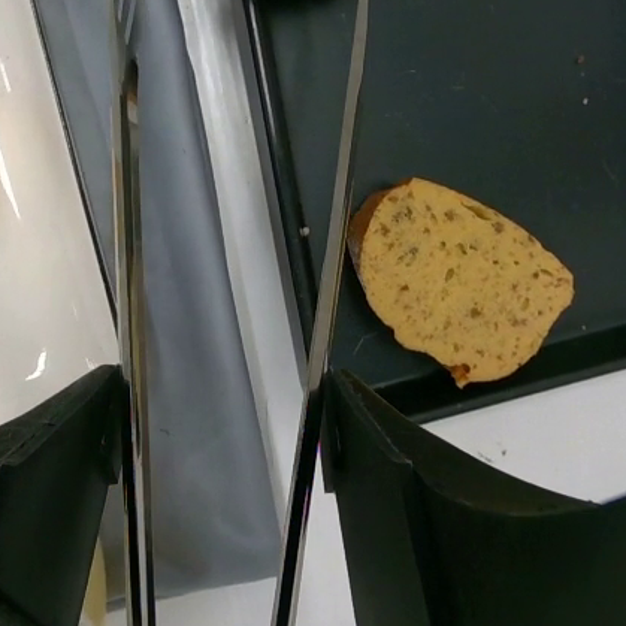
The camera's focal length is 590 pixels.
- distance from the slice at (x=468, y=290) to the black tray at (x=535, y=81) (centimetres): 11
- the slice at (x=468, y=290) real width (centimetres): 8
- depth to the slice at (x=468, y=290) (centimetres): 28
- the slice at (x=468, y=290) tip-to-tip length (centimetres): 11
